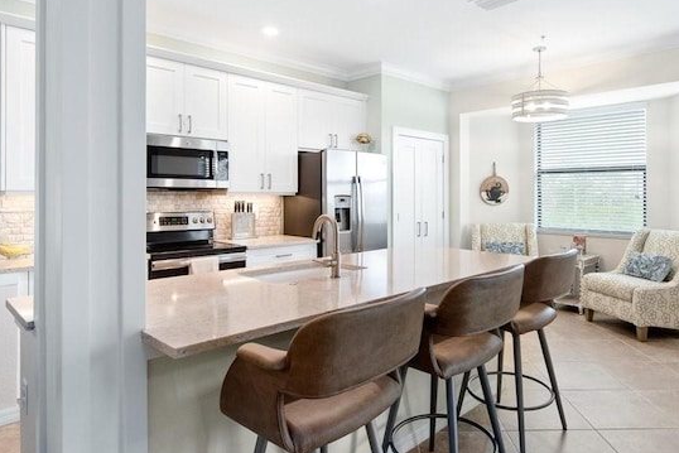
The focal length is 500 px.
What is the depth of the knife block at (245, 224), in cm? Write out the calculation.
Opposite edges: (243, 212), (243, 239)
Actual span ≈ 25.9 cm
Span in pixels = 239 - 212 = 27 px
Distance from the camera = focal length · actual span / span in pixels = 500 · 25.9 / 27 = 479.6 cm
